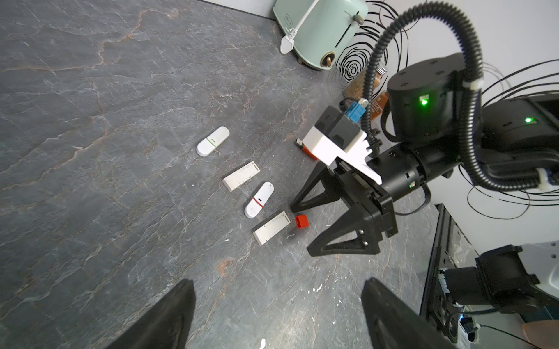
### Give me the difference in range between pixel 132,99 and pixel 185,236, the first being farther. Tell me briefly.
I'd say 32 millimetres.

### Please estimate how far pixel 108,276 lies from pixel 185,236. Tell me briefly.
roughly 63 millimetres

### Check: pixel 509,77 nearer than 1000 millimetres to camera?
yep

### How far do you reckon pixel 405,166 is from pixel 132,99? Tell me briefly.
Around 329 millimetres.

